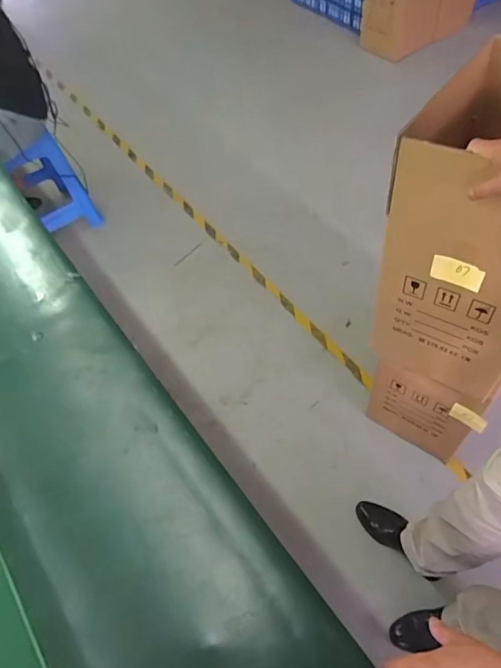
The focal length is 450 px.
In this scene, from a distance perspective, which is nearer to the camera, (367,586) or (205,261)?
(367,586)

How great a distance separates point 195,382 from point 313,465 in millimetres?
496

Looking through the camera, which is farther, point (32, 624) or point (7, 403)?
point (7, 403)

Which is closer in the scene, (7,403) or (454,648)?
(454,648)

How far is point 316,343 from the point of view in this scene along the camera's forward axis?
163.6 centimetres

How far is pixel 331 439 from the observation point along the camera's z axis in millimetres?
1413

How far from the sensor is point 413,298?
888 millimetres

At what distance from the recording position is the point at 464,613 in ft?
3.270

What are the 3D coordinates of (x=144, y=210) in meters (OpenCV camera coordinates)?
(-0.547, -0.641, 2.455)

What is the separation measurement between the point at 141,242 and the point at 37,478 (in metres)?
1.831

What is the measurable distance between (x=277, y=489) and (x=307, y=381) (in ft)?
1.278

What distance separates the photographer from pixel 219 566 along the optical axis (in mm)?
591

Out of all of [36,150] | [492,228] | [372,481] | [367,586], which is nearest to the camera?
[492,228]

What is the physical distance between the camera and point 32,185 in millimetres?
2145

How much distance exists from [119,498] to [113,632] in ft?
0.549

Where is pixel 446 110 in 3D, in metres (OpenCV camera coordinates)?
(0.339, -0.379, 0.769)

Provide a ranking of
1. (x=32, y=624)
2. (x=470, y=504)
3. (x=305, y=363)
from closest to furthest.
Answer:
(x=32, y=624)
(x=470, y=504)
(x=305, y=363)

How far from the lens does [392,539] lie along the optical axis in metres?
1.190

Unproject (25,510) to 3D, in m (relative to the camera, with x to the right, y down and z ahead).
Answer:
(-0.317, 0.254, 0.649)

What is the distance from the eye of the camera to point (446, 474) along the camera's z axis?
1.278 meters

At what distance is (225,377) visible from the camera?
5.180 feet

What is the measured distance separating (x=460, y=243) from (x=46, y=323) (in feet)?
2.485

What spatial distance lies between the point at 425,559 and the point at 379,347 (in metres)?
0.532
